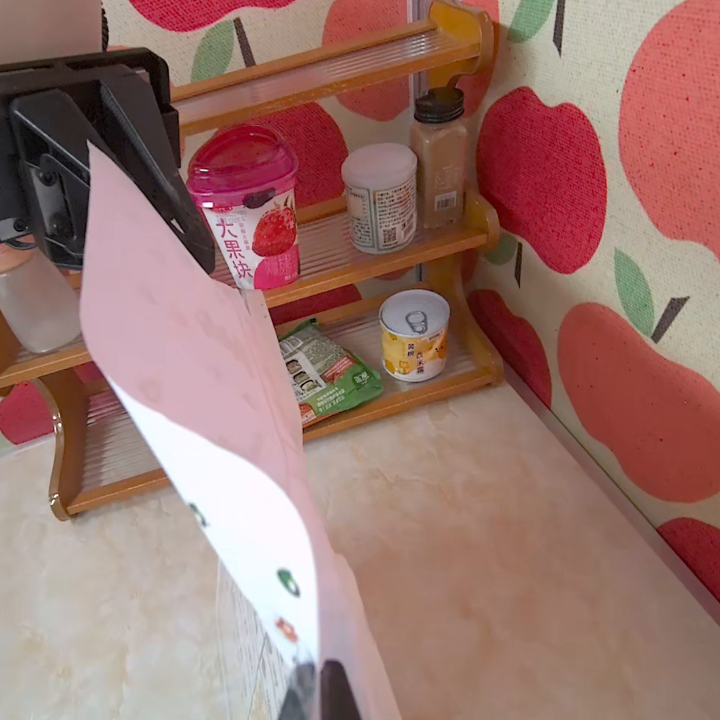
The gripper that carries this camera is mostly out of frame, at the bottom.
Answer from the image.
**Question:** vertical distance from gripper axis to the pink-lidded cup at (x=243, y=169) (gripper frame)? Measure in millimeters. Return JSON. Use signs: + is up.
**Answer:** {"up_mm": 75}

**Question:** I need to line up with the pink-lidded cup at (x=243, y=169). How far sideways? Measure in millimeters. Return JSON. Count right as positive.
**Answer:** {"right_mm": -59}

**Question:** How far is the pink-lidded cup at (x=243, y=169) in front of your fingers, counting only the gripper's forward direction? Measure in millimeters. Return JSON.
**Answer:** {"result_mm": 369}

